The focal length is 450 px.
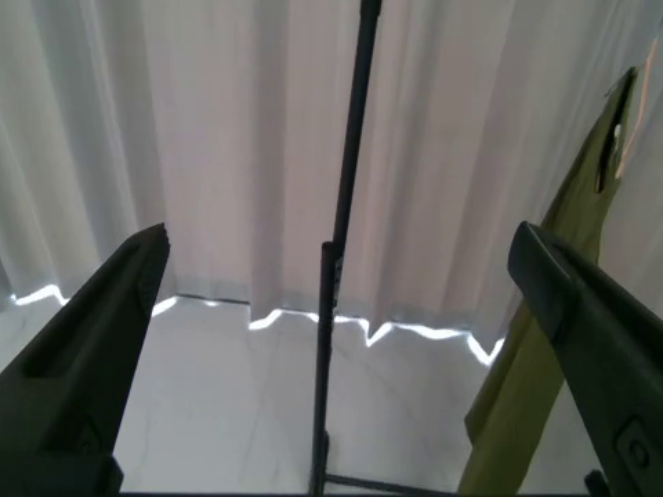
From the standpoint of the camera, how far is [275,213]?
1.478 m

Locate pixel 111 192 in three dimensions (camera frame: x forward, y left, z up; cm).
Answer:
(142.1, 72.7, 18.4)

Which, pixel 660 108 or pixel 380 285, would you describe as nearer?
pixel 660 108

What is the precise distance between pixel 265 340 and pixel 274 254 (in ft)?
0.984

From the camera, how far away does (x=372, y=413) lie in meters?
1.336

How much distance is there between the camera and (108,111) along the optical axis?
127.1 centimetres

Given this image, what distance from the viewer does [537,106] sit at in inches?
47.93

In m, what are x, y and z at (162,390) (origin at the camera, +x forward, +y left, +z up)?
(1.338, 0.524, -0.439)

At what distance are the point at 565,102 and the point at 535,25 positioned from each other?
0.222 metres

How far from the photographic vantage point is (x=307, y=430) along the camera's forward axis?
1262 millimetres

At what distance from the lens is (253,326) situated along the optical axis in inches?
62.44

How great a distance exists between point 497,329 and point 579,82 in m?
0.805

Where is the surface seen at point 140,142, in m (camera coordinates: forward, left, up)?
(1.348, 0.596, 0.329)

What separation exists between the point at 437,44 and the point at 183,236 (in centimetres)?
101.0

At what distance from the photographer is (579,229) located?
0.617m

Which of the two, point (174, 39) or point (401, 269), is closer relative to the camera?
point (174, 39)

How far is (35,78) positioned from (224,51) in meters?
0.565

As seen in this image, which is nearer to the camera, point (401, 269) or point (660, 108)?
point (660, 108)

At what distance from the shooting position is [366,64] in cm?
56.1

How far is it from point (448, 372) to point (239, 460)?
0.724m

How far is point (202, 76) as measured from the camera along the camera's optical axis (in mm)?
1231
